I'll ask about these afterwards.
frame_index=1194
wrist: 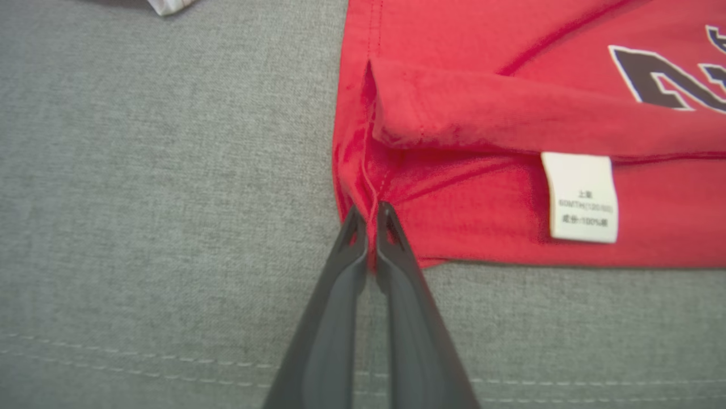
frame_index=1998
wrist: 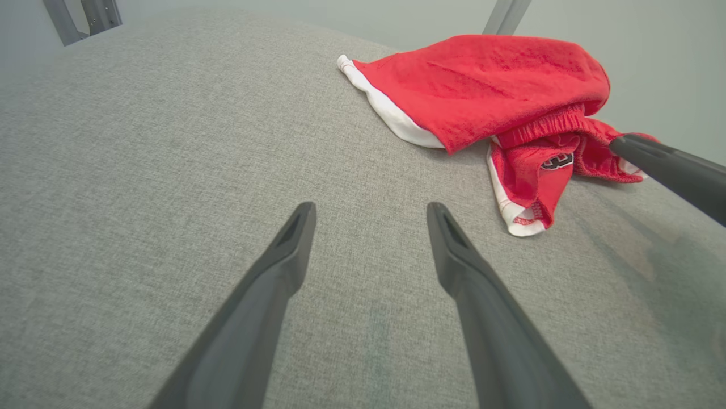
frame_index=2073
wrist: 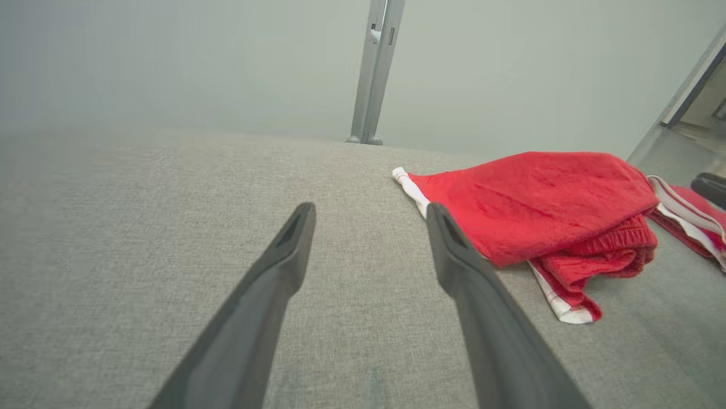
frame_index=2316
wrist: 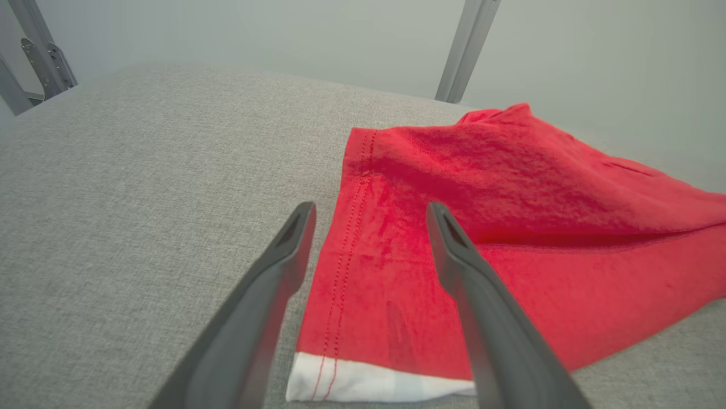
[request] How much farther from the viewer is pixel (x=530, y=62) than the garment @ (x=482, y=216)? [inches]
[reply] 18.5 inches
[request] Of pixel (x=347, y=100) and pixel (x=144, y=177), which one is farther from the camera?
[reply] Pixel (x=347, y=100)
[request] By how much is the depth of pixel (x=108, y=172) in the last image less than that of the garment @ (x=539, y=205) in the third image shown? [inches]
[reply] 1.6 inches
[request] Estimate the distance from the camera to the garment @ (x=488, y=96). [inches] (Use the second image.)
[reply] 8.8 inches
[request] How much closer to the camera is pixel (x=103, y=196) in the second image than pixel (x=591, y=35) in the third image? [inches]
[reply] 21.8 inches
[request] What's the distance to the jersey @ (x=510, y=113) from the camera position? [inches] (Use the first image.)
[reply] 3.7 inches
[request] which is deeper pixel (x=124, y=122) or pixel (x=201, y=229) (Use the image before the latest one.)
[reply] Pixel (x=124, y=122)
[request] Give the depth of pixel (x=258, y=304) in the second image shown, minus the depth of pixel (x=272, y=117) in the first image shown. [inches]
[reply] -1.7 inches
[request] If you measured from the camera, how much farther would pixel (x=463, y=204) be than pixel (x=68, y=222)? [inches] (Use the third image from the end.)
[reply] 2.3 inches
